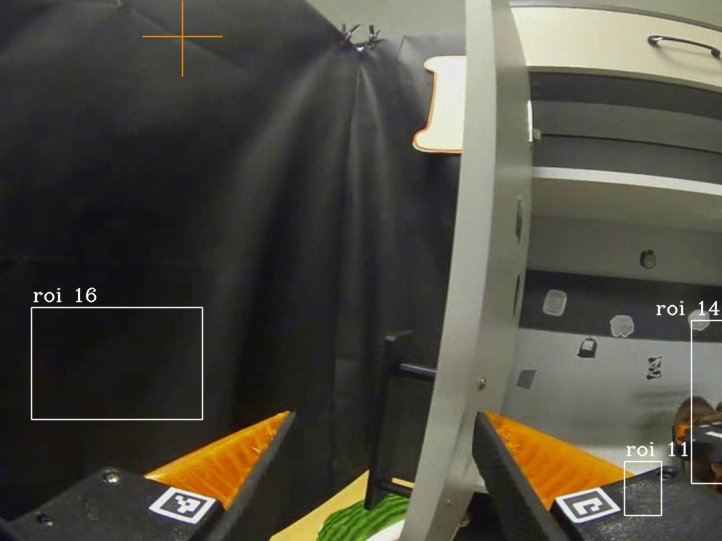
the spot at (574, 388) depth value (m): 0.542
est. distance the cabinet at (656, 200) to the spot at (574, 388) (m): 0.409
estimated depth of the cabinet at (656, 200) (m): 0.347
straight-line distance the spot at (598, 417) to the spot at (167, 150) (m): 0.913
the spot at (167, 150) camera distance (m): 0.463
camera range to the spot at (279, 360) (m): 0.720
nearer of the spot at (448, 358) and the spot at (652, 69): spot at (448, 358)
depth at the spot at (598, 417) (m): 0.511
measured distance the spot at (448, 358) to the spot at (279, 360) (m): 0.629
